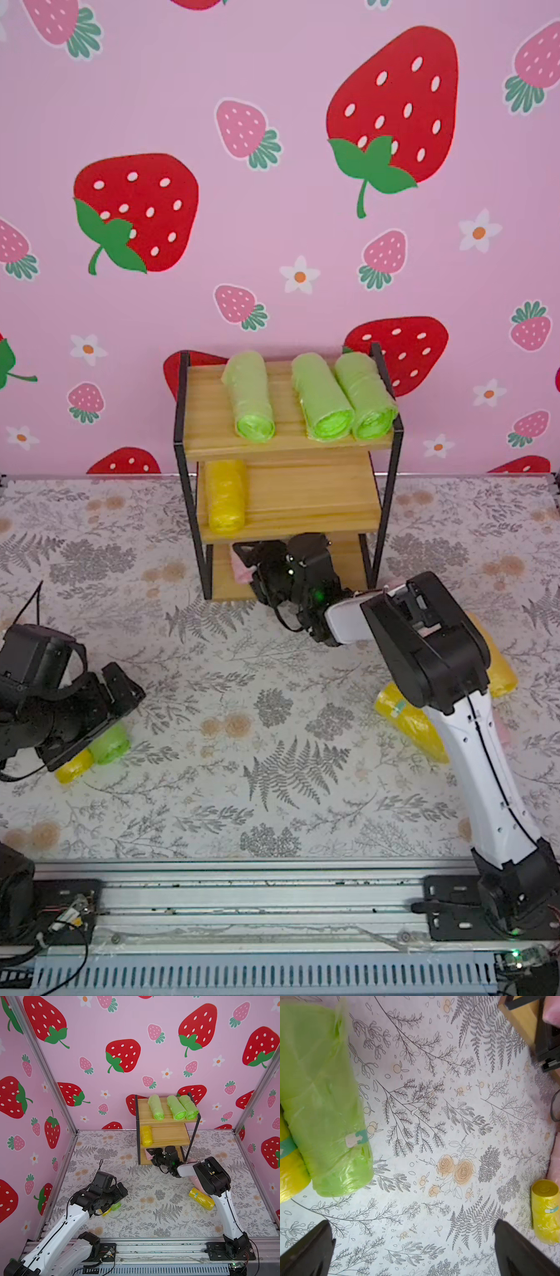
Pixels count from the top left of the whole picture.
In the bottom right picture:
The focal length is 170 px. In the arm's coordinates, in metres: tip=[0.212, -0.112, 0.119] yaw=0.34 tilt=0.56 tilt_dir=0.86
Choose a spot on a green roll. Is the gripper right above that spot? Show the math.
Green roll: at (317, 1099)
Going straight down, the gripper lands at: (369, 1160)
Gap right in the image: about -0.043 m
Gap up in the image: about 0.065 m
Image right, in the arm's axes = (cos(yaw), sin(yaw)) = (cos(0.34), sin(0.34)) = (0.943, 0.333)
Image up, in the arm's axes = (-sin(yaw), cos(yaw)) = (-0.333, 0.943)
Move = gap right * image right + gap up * image up = -0.043 * (0.943, 0.333) + 0.065 * (-0.333, 0.943) = (-0.062, 0.047) m
Goal = tip + move = (0.212, -0.112) + (-0.062, 0.047) = (0.150, -0.065) m
Distance to move = sqrt((-0.062)^2 + 0.047^2) = 0.078 m
Lined up (within 0.02 m)? 0.078 >= 0.02, so no
